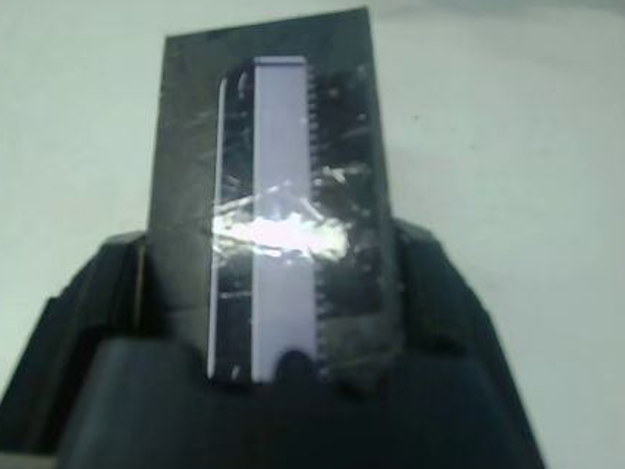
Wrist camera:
[request] distance camera the lid near x=270, y=195
Report lengths in cm. Roughly is fine. Leave out the unit.
[reply] 10
[request] Estimate the distance from the camera to the spot at x=301, y=156. Report lengths in cm. Roughly is fine. Leave out the unit.
[reply] 10
[request] What depth does the camera see the spot at x=448, y=331 at in cm? Roughly is fine. Leave out the unit.
[reply] 8
